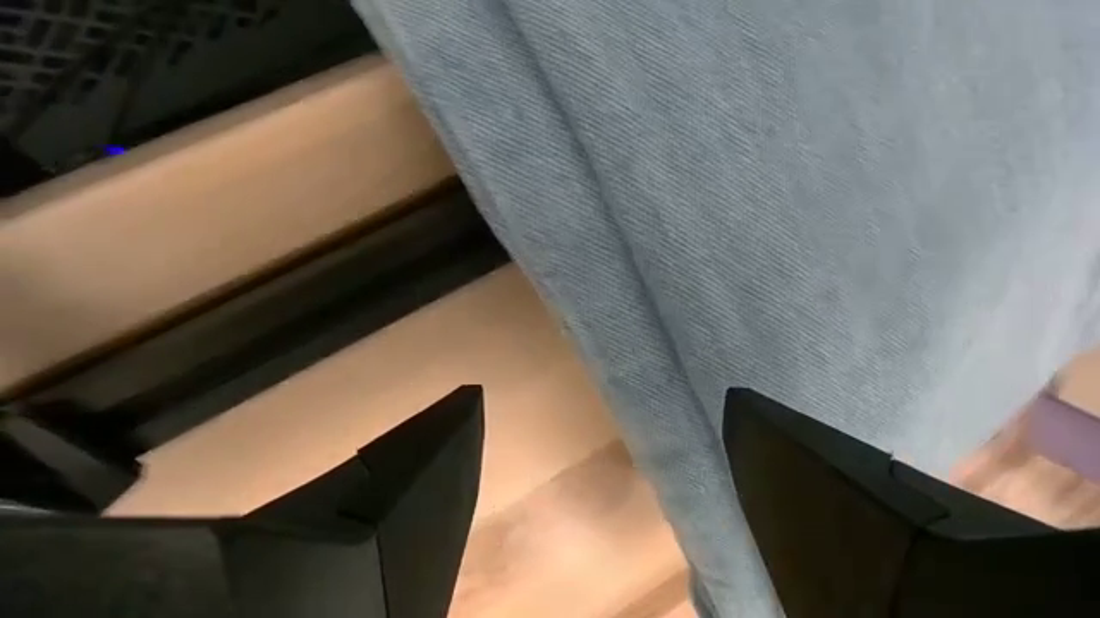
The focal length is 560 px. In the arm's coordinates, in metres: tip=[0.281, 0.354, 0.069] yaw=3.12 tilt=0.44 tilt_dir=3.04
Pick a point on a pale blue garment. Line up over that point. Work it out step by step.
Pale blue garment: at (781, 177)
Spot straight below the gripper: (575, 380)
Error right in the image ≈ 0.037 m
Error up in the image ≈ 0.043 m
Image right, in the arm's axes = (cos(yaw), sin(yaw)) = (cos(3.12), sin(3.12)) = (-1.000, 0.022)
Image up, in the arm's axes = (-sin(yaw), cos(yaw)) = (-0.022, -1.000)
Move = error right × image right + error up × image up = 0.037 × (-1.000, 0.022) + 0.043 × (-0.022, -1.000) = (-0.038, -0.042) m
Target = tip + move = (0.281, 0.354) + (-0.038, -0.042) = (0.243, 0.312) m
Length of the move = √((-0.038)² + (-0.042)²) = 0.057 m
Lined up to begin with (within 0.02 m)? 0.057 ≥ 0.02, so no
